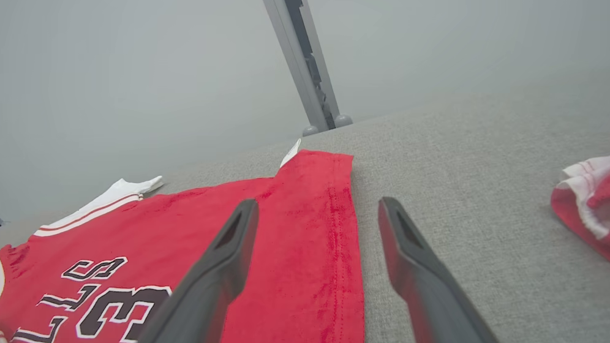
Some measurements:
(1) the camera and the spot at (x=572, y=85) less than 41 cm apart?
Solution: Yes
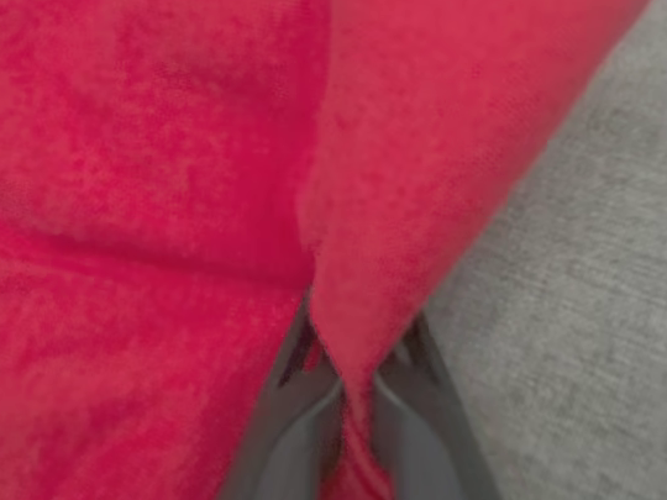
(2) the camera and the spot at (x=185, y=98) less than 26 cm apart?
Solution: Yes
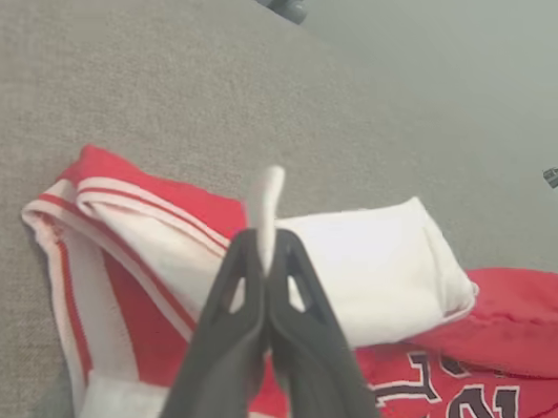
(3) the camera and the spot at (x=108, y=416) less than 11 cm apart?
Solution: No
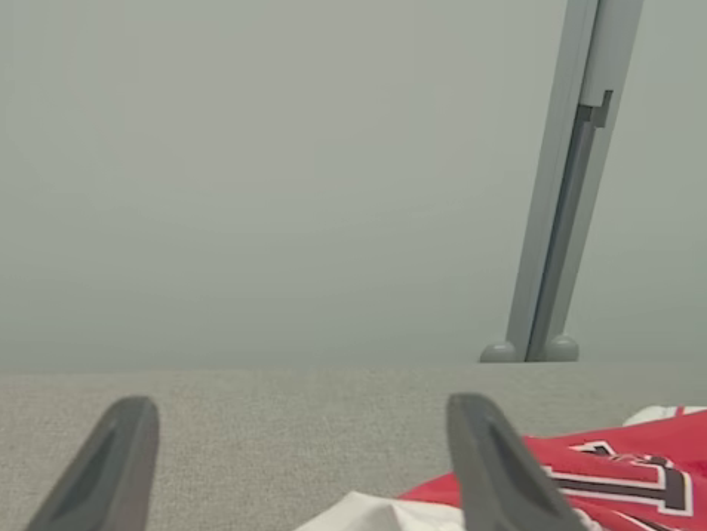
(4) the camera and the spot at (x=706, y=255) less than 200 cm apart?
Solution: Yes
